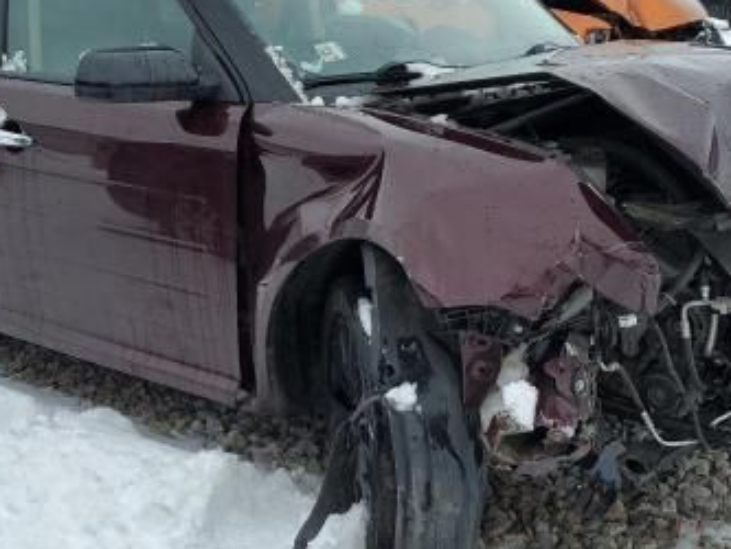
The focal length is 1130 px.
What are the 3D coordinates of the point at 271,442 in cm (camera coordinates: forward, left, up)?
(388, 32, -57)

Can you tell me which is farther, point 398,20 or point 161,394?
point 161,394

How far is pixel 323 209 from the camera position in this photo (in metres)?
2.92

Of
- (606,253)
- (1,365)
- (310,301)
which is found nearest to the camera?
(606,253)

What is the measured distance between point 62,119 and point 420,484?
170 cm

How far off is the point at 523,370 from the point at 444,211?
0.41 meters

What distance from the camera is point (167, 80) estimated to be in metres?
3.08

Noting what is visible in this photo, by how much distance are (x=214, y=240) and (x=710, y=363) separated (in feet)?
4.53

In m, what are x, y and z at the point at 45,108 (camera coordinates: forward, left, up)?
(3.61, 1.04, 0.54)

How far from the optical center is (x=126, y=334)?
11.7 ft

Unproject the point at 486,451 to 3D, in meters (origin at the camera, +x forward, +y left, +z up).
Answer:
(2.68, -0.28, -0.41)

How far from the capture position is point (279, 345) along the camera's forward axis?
3.16m

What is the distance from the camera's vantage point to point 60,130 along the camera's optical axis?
3558 mm

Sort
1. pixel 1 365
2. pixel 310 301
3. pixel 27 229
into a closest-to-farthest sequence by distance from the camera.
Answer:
pixel 310 301 < pixel 27 229 < pixel 1 365

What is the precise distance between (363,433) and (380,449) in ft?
0.29

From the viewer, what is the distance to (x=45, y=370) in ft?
14.9

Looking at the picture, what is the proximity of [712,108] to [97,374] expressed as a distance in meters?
2.70

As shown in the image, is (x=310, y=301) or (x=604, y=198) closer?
(x=604, y=198)

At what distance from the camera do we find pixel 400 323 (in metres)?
2.80

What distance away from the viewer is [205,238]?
3245mm

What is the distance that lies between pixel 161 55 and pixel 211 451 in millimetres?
1310

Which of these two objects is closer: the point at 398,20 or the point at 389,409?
the point at 389,409

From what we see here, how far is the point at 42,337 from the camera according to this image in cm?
385
